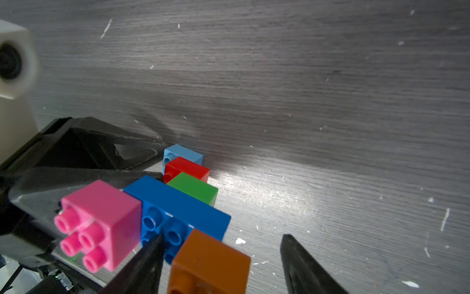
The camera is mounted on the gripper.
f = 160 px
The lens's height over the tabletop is 5 inches.
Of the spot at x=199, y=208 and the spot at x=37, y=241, the spot at x=199, y=208 is lower.
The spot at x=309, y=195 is 0 inches above the tabletop.
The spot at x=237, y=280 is 3 inches above the tabletop.
